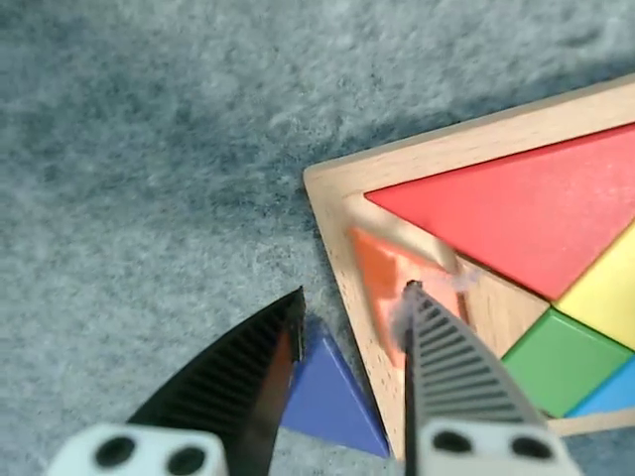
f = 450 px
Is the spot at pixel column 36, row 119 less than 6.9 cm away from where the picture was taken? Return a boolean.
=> False
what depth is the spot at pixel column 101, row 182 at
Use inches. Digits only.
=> 5.4
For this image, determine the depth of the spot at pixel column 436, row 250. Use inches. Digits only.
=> 5.2
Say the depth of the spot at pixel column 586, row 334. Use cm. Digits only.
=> 14.0
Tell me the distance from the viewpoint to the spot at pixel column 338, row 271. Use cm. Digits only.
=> 13.8
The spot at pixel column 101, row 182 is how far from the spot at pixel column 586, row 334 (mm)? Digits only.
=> 157
